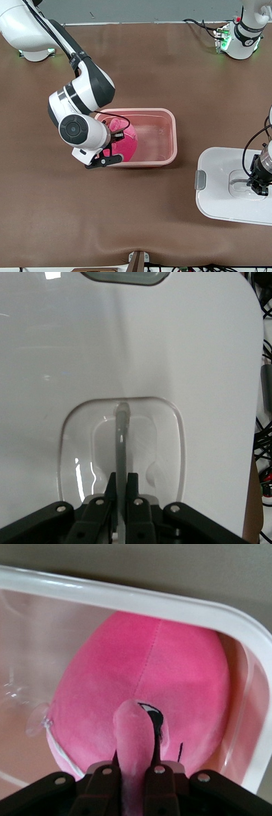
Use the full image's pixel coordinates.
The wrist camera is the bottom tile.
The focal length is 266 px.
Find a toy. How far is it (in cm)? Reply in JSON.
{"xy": [149, 671], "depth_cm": 18.5}
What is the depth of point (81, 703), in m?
0.18
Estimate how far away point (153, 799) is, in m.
0.09
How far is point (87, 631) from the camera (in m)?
0.30
